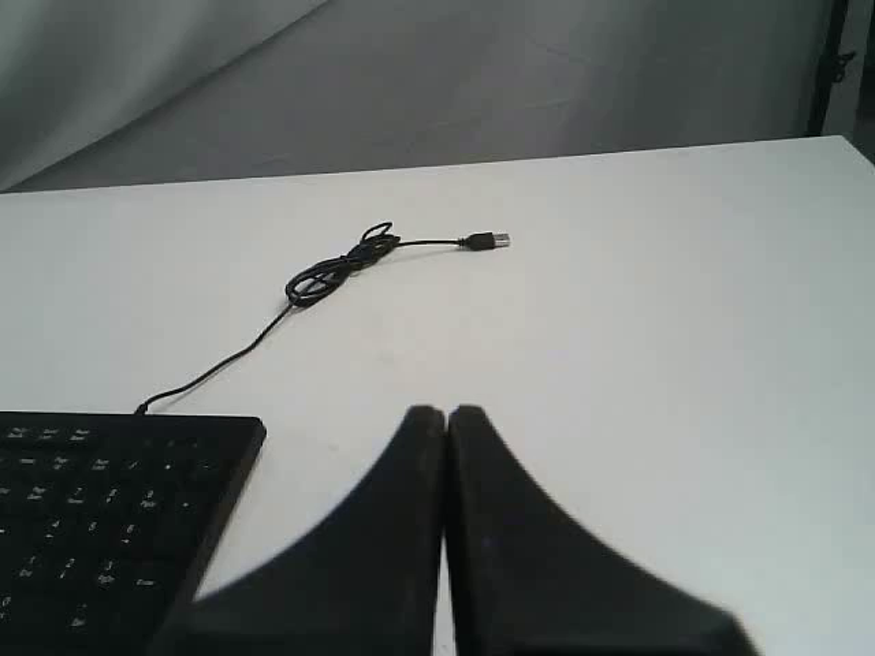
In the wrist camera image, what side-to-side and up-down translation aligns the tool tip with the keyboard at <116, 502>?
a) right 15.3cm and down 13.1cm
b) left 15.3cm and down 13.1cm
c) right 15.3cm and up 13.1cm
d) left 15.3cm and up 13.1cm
b
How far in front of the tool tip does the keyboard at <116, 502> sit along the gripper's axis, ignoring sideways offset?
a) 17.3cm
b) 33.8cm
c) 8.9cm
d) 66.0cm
a
